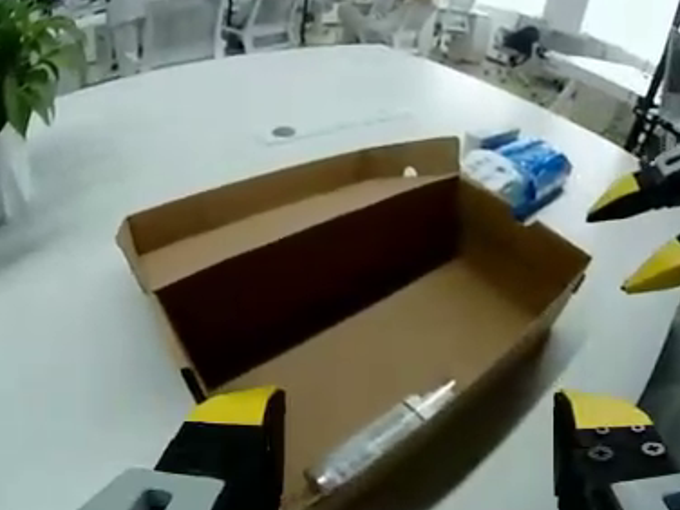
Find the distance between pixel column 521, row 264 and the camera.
0.325 m or so.

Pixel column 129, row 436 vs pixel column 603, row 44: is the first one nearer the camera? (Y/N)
Y

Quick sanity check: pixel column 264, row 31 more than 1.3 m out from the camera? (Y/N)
Y

